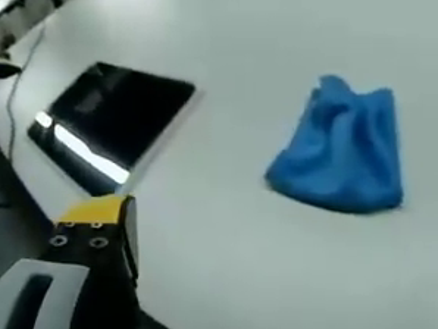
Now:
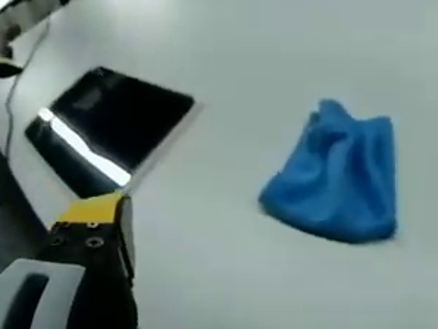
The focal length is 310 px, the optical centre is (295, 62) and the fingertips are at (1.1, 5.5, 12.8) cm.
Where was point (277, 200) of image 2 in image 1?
[282, 176]
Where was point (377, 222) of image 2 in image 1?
[384, 191]
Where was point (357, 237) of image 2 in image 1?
[365, 207]
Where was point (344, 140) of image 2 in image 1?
[346, 113]
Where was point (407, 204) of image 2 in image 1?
[413, 173]
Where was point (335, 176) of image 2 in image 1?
[340, 149]
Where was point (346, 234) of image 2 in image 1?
[354, 204]
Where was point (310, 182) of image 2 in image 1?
[315, 156]
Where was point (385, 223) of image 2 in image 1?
[392, 192]
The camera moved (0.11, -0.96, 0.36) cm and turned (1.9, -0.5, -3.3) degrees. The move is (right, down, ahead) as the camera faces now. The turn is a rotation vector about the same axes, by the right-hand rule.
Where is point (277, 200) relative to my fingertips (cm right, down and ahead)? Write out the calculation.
Match in image 1: (282, 176)
Lens distortion: too large to triangulate
Depth by eye ≈ 20.3 cm
Right of the camera ≈ -1.3 cm
Down from the camera ≈ 9.8 cm
From the fingertips = (right, down, depth) - fingertips = (-1.3, 9.8, 20.3) - (1.1, 5.5, 12.8) = (-2.4, 4.3, 7.5) cm
Between the fingers? no
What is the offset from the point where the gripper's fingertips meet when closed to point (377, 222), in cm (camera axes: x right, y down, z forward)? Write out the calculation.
Match in image 1: (384, 191)
Lens distortion: too large to triangulate
Depth by eye ≈ 17.6 cm
Right of the camera ≈ 5.3 cm
Down from the camera ≈ 10.4 cm
From the fingertips = (right, down, depth) - fingertips = (5.3, 10.4, 17.6) - (1.1, 5.5, 12.8) = (4.2, 4.9, 4.8) cm
Between the fingers? no
